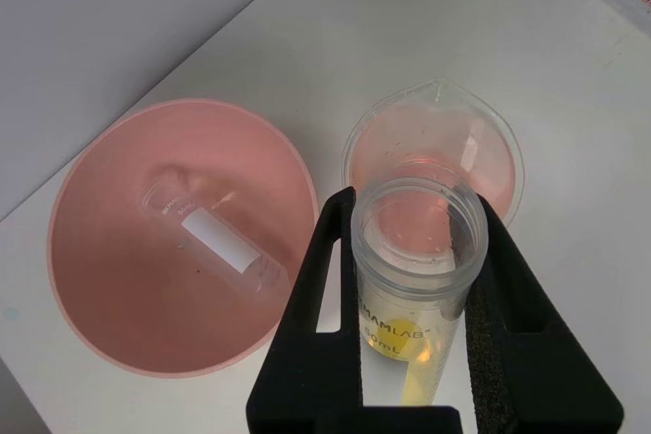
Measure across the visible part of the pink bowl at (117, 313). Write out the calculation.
Actual size ≈ 14.8 cm
Edges: (124, 368), (229, 104)
Apparent size = √((229 − 124)² + (368 − 104)²) = 284 px
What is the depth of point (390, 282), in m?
0.095
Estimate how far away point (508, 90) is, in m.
0.304
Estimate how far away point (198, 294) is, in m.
0.282
